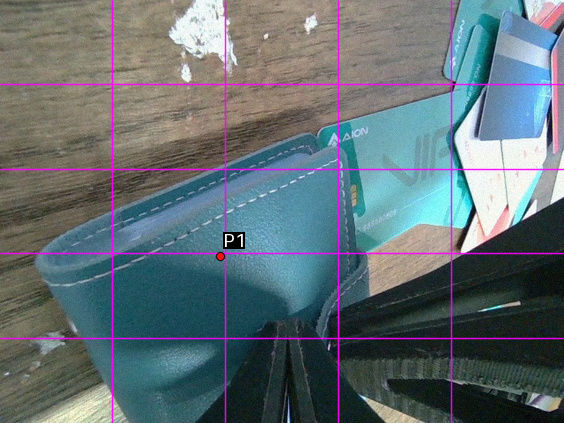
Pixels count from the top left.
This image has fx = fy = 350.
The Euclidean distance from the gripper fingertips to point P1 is 1.4 inches.
